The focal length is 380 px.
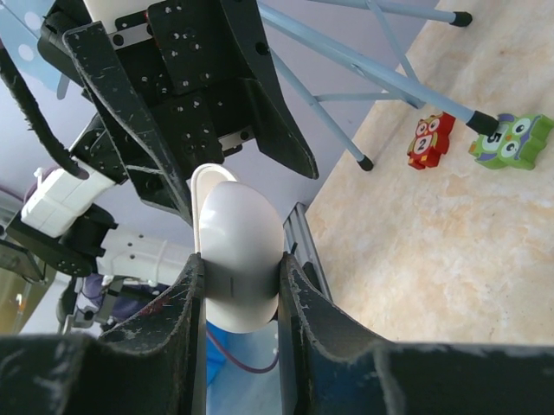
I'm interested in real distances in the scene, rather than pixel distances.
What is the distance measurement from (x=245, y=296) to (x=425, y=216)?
388mm

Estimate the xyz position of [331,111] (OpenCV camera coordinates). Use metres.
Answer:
(0.110, -0.194, 0.769)

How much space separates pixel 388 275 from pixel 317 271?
0.188 meters

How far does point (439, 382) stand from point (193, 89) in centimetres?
22.0

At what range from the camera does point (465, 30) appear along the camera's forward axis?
0.540 m

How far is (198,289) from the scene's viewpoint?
0.348ft

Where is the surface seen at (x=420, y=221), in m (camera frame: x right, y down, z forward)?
(0.176, 0.018, 0.469)

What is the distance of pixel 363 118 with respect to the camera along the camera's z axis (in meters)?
0.770

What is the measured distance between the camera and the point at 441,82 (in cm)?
54.3

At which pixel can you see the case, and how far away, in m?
(237, 251), 0.123 m

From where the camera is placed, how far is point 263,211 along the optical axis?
0.414 feet

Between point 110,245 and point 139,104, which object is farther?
point 110,245

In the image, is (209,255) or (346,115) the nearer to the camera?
(209,255)

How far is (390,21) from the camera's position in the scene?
68.5cm

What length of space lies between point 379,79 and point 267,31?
34.5 centimetres

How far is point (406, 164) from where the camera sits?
54.1cm

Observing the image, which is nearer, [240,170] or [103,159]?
[103,159]

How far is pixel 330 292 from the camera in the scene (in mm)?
592
